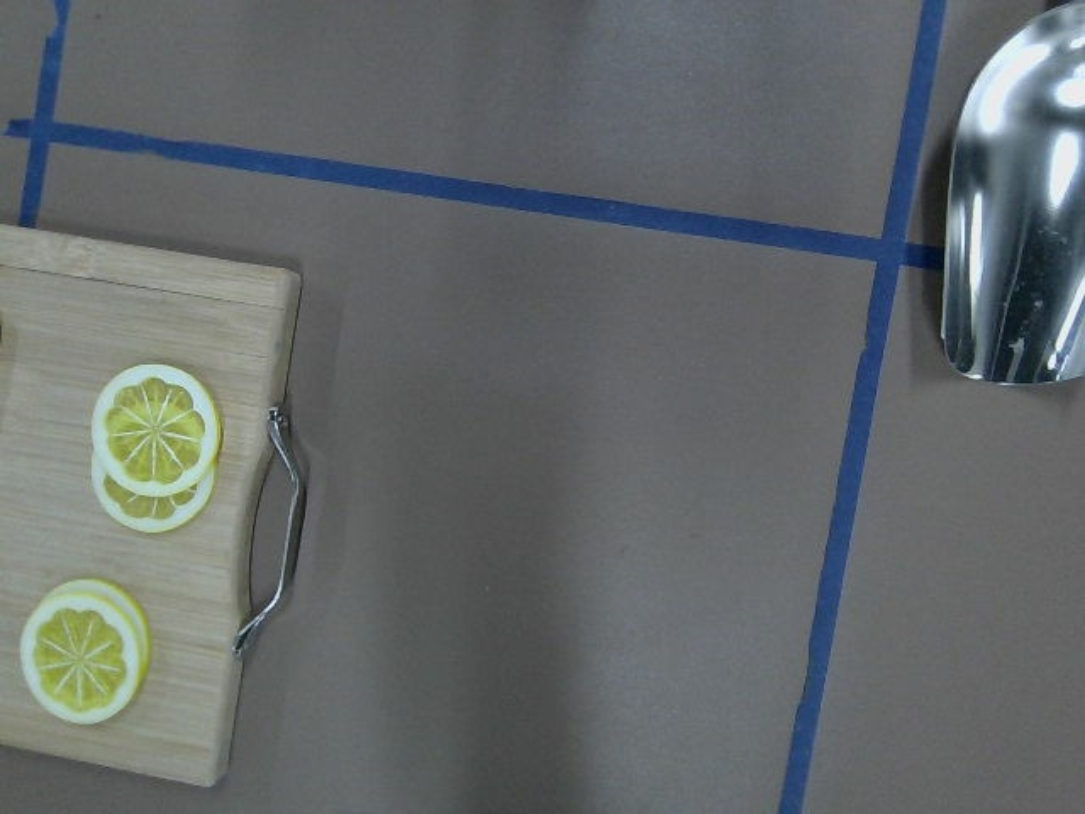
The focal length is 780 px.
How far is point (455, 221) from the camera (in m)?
0.362
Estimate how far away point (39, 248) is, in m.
0.361
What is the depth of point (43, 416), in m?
0.362
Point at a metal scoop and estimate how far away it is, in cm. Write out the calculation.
Pixel: (1018, 223)
Endpoints: (1012, 36), (1012, 384)
Size in pixels = 384 - 36 = 348 px
Physical size ≈ 14.0 cm
Depth = focal length * physical size / size in pixels = 780 * 14.0 / 348 = 31.4 cm
